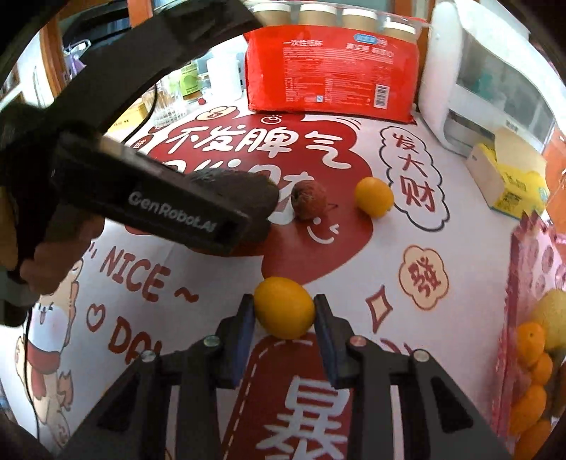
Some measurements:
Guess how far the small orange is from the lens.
Roughly 10.2 cm.
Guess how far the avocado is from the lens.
Roughly 14.3 cm.
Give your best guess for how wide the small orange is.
About 3.1 cm, judging by the image.
